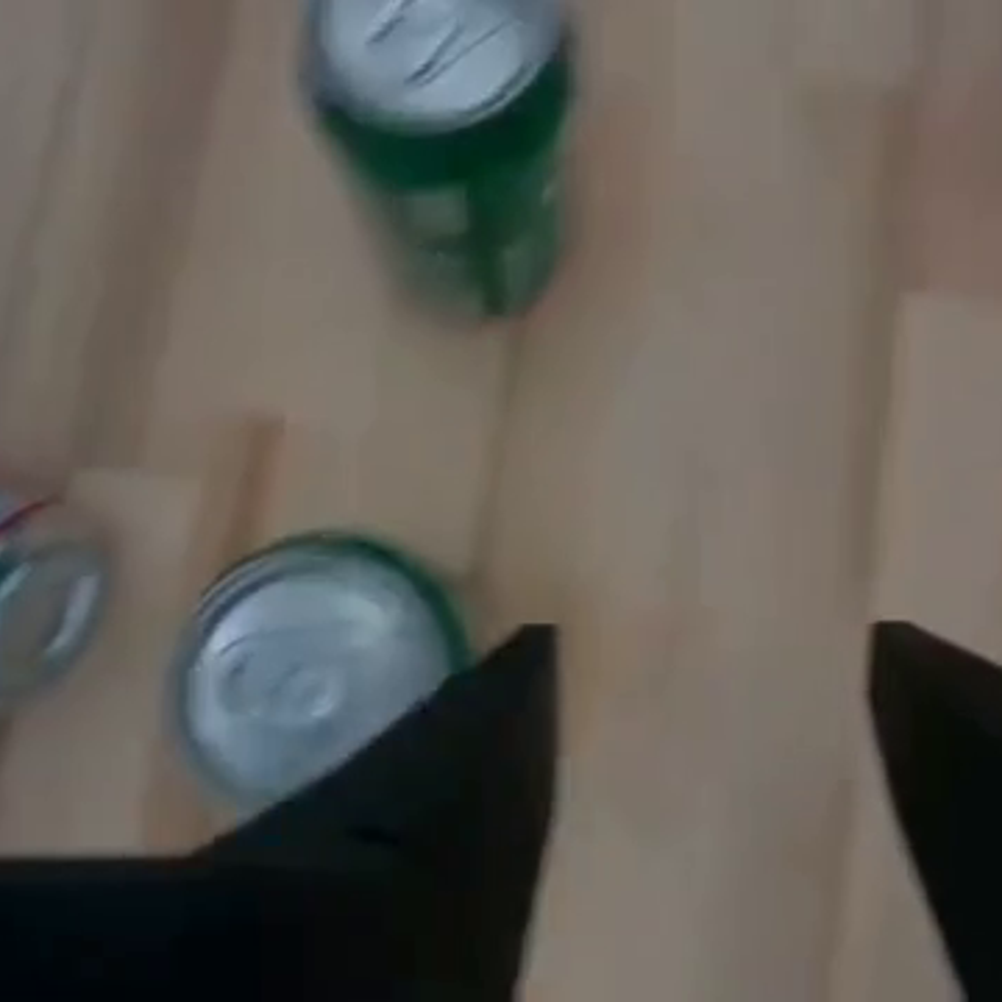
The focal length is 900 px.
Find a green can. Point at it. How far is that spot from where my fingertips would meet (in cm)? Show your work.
Where the fingertips would meet: pixel (704, 667), depth ≈ 11.0 cm
Green can: pixel (438, 73), depth ≈ 19.4 cm
Forward = object depth − fingertip depth = 19.4 − 11.0 = 8.4 cm
Right of the fingertips ≈ -5.0 cm
Down from the fingertips ≈ -11.3 cm
Total distance = √(forward² + right² + down²) = √(8.4² + (-5.0)² + (-11.3)²) = 14.9 cm
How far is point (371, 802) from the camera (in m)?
0.064
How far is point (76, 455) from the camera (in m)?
0.295
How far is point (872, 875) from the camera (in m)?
0.304
